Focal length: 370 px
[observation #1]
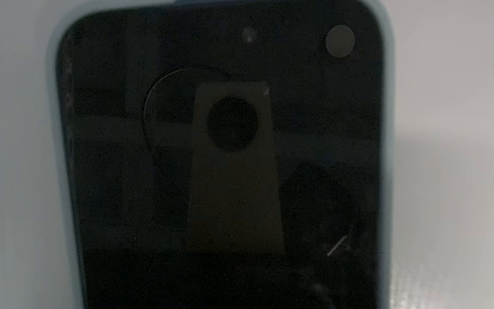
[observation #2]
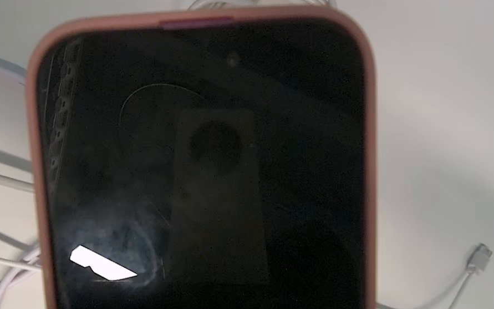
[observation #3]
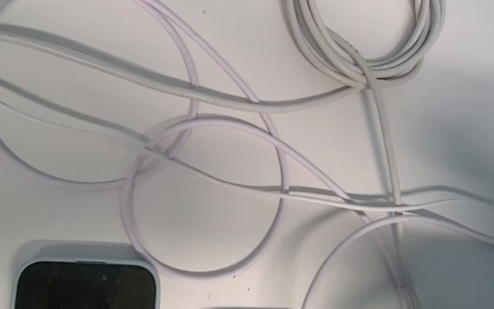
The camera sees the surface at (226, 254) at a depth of 217 mm.
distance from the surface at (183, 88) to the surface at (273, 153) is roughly 68 mm
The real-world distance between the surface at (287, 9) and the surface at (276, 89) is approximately 55 mm.
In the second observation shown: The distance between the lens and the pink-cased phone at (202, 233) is 74 mm.
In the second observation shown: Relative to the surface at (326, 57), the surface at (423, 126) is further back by 228 mm.
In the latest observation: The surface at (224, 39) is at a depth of 246 mm.
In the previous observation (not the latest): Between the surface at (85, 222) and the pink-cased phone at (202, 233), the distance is 24 mm.
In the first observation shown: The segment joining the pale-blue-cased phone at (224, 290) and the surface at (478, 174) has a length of 65 mm.
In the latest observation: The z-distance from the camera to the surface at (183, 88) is 229 mm.
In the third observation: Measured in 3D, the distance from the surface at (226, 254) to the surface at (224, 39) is 128 mm.
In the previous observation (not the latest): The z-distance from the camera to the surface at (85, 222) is 73 mm.
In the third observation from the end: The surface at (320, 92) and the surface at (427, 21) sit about 30 mm from each other.
